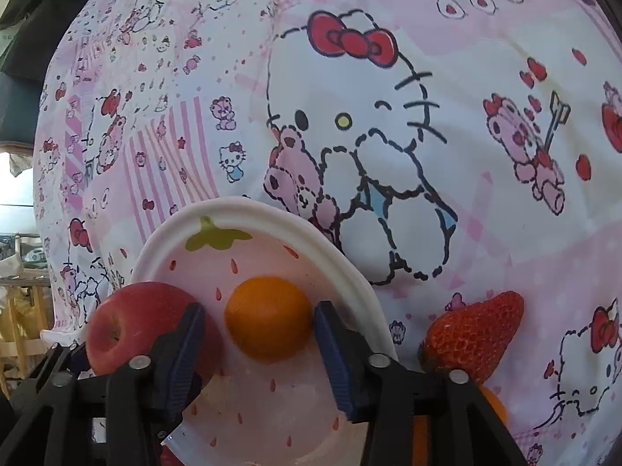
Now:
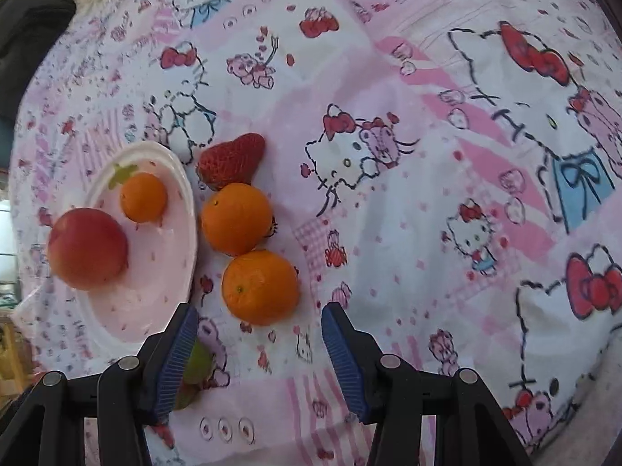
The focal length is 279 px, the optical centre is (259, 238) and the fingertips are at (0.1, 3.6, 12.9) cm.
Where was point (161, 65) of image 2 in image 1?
[314, 44]
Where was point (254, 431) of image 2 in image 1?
out of view
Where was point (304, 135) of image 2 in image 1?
[569, 318]
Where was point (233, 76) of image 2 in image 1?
[501, 151]
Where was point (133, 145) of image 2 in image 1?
[248, 200]
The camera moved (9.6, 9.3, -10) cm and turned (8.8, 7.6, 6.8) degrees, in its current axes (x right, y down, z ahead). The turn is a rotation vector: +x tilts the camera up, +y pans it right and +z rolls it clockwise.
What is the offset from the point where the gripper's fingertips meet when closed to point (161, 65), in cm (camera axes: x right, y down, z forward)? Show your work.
Same point in image 1: (314, 44)
Lens distortion: too large to triangulate
Depth ≈ 22.4 cm
Right of the camera ≈ -9.6 cm
Down from the camera ≈ -17.1 cm
Offset = (right, down, depth) − fingertips = (-9.6, -17.1, 22.4) − (0.1, 3.6, 12.9) = (-9.7, -20.7, 9.5) cm
Between the fingers? no
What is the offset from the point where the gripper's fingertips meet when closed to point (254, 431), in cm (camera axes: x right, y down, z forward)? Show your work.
Same point in image 1: out of view, so can't triangulate
Depth ≈ 14.5 cm
Right of the camera ≈ -0.3 cm
Down from the camera ≈ 12.1 cm
Offset = (right, down, depth) − fingertips = (-0.3, 12.1, 14.5) − (0.1, 3.6, 12.9) = (-0.4, 8.5, 1.6) cm
Between the fingers? no
